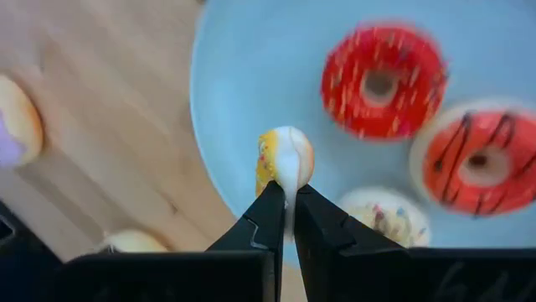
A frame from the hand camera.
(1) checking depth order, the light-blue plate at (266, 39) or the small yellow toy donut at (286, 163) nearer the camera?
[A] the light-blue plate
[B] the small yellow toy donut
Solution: [B] the small yellow toy donut
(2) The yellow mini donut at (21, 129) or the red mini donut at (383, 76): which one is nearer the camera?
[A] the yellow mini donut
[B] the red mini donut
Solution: [B] the red mini donut
